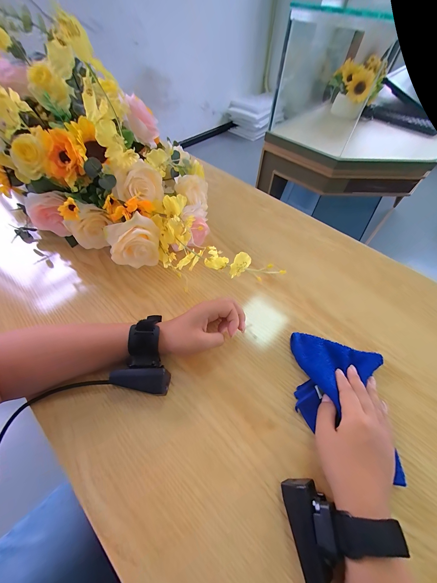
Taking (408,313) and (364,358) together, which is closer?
(364,358)

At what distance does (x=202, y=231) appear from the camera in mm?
432

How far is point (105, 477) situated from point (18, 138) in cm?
47.1

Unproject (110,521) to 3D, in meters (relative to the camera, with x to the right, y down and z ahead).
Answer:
(-0.111, 0.235, 0.223)

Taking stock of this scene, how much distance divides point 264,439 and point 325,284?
0.27m

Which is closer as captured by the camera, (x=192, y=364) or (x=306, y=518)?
(x=306, y=518)

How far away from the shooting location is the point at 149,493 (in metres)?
0.23

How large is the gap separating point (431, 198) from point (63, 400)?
7.136ft

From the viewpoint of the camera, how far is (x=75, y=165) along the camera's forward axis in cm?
32.9

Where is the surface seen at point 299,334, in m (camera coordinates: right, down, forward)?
(0.123, 0.065, 0.330)

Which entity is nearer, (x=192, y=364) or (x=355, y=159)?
(x=192, y=364)

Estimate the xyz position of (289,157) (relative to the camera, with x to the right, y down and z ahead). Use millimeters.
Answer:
(269, -510, 826)

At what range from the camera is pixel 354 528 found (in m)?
0.18

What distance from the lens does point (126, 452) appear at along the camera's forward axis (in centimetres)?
25.7

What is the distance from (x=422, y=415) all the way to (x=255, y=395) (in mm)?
212

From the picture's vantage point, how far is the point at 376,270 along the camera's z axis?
1.326 ft

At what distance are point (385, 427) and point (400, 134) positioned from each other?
1049mm

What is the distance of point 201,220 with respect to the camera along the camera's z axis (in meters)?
0.40

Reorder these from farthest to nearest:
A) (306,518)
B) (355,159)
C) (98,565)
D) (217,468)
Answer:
(355,159) → (98,565) → (217,468) → (306,518)

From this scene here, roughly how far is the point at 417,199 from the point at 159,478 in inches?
83.43

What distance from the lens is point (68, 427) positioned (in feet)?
0.89

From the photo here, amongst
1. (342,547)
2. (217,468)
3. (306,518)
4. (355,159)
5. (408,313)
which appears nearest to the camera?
(342,547)

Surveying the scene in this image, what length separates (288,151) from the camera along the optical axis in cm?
81.4
